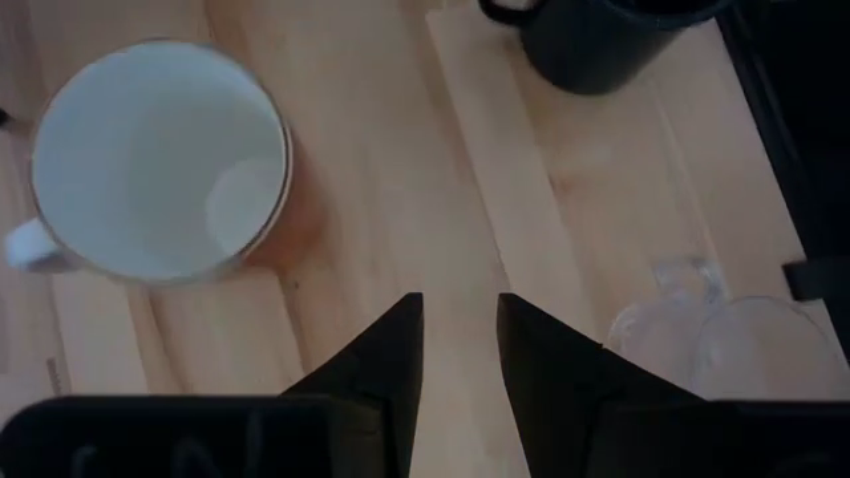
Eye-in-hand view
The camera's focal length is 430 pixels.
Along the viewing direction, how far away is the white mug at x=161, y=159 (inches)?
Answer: I'd estimate 6.5 in.
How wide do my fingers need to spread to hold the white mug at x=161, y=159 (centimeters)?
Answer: 9.2 cm, roughly.
